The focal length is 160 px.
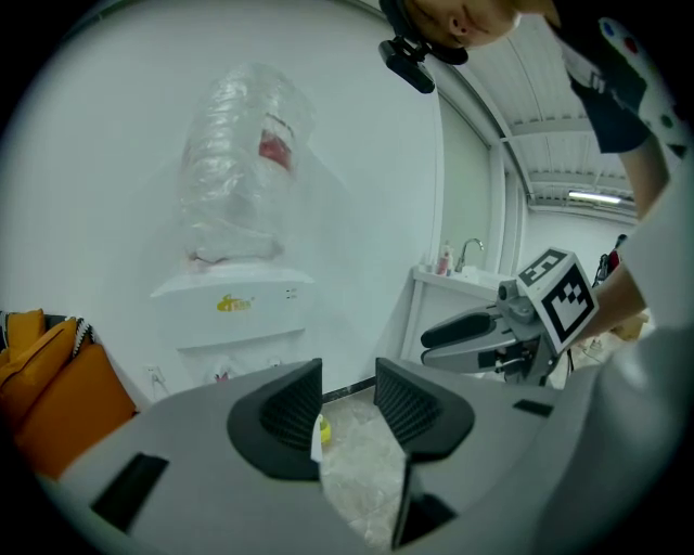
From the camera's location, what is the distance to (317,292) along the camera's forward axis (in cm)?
65.5

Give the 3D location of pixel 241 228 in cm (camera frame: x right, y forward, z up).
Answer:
(-20.1, 27.2, 9.4)

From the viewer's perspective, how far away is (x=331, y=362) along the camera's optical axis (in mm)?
765

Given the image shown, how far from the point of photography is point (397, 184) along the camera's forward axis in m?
0.727

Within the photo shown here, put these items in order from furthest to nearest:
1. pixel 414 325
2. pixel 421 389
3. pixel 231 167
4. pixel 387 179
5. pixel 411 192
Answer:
1. pixel 414 325
2. pixel 411 192
3. pixel 387 179
4. pixel 231 167
5. pixel 421 389

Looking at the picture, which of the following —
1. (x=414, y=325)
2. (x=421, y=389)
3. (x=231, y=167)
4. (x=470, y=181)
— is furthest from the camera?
(x=470, y=181)

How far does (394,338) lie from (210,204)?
1.022 metres

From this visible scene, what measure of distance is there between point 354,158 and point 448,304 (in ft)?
2.626

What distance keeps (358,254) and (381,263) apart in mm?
139

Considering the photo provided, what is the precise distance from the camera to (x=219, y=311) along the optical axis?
8.78 inches

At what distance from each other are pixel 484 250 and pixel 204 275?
258.2 centimetres

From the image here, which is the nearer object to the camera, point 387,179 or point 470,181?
point 387,179

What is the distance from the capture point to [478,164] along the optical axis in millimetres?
1426

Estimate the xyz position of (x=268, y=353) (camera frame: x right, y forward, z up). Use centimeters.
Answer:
(-17.2, 31.8, -16.7)

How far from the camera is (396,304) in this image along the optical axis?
34.75 inches

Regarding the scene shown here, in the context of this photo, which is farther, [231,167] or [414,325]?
[414,325]

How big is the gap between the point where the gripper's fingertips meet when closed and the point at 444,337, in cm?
15.4

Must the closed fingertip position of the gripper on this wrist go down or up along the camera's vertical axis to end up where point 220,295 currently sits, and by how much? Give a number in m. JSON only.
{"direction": "up", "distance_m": 0.025}

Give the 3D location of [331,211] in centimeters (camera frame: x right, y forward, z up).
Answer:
(-6.3, 61.1, 25.7)

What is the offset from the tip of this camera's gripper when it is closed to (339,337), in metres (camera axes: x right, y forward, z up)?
(-0.043, 0.646, -0.236)

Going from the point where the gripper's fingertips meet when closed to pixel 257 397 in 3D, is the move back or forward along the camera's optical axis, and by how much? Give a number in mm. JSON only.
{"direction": "back", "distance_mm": 50}

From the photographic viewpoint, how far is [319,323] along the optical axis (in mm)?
689

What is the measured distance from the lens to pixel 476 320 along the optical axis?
173mm

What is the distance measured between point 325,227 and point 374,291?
38.3 cm

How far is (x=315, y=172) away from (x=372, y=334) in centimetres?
80.6

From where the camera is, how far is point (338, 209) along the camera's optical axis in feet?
2.047

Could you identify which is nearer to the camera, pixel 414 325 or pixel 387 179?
pixel 387 179
